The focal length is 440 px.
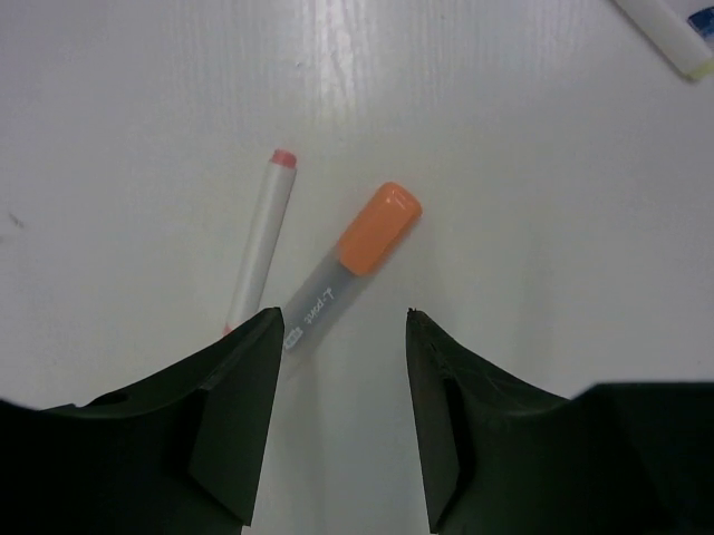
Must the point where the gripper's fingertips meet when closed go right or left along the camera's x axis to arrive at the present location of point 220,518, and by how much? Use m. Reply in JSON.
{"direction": "left", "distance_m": 0.022}

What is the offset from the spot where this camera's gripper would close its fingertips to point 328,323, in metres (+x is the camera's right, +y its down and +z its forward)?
(-0.011, 0.011, 0.083)

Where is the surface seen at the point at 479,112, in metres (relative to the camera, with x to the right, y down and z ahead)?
(0.057, -0.075, 0.209)

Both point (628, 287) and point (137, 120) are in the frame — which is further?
point (628, 287)

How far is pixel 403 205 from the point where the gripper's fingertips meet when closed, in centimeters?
7.6

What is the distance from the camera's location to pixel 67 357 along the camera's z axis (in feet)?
0.771

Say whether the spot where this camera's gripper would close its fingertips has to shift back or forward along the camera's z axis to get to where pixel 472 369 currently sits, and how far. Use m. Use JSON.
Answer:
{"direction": "back", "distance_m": 0.057}

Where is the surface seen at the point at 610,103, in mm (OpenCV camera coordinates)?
(120, -79, 208)

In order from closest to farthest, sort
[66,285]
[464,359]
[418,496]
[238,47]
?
[464,359]
[238,47]
[66,285]
[418,496]

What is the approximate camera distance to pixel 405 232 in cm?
20.8

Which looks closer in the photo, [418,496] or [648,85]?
[648,85]

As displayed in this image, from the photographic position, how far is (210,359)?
10.0cm

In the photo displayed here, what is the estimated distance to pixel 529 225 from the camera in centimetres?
22.1

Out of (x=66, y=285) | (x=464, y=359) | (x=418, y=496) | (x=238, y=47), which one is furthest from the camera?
(x=418, y=496)

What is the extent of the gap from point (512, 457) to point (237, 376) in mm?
68

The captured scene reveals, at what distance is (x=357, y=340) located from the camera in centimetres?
23.4

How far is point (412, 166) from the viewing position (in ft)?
0.703

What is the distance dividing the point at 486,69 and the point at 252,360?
172 mm

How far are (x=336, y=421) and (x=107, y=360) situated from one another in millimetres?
129

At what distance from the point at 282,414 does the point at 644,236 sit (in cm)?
21.4

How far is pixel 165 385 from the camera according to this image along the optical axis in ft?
0.278

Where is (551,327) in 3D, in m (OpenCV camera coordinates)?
(0.102, 0.032, 0.234)

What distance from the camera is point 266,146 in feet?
0.693

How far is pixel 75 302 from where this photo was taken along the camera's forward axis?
0.748ft

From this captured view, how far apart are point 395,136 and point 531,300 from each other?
0.111 metres

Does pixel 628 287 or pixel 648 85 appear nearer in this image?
pixel 648 85

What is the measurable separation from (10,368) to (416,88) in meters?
0.260
